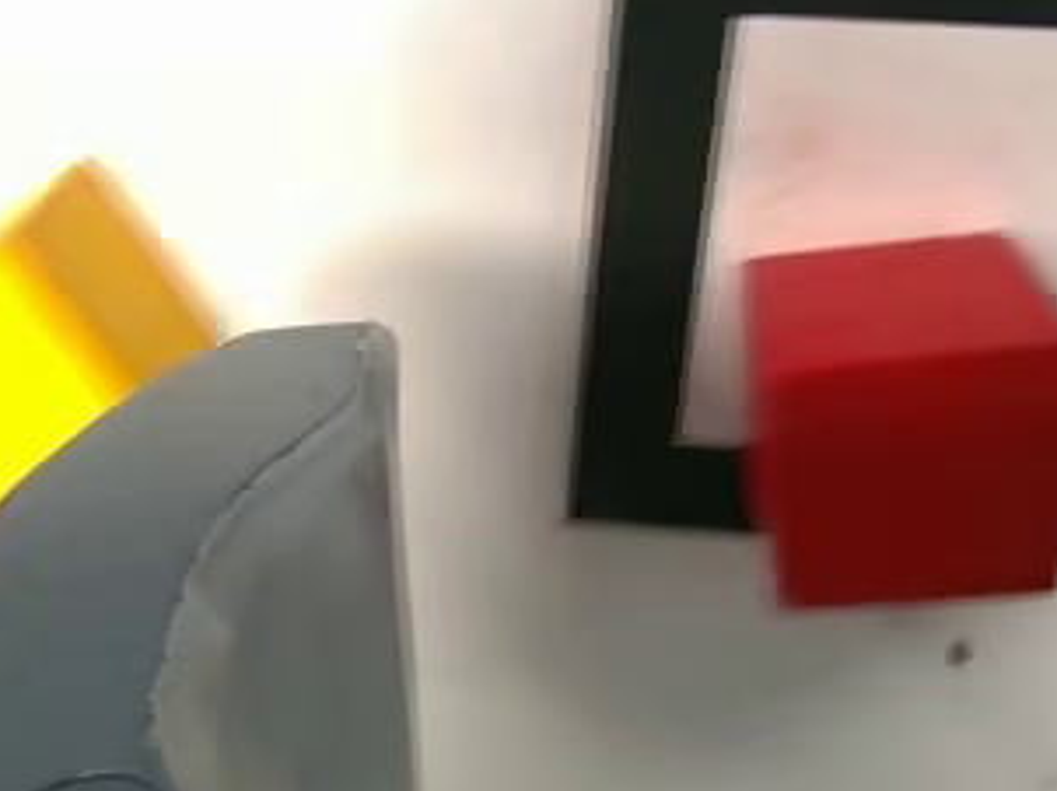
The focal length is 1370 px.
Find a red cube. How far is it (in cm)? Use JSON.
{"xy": [918, 365], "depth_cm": 17.8}
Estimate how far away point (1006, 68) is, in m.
0.195
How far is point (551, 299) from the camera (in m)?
0.222
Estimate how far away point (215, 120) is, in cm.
21.4
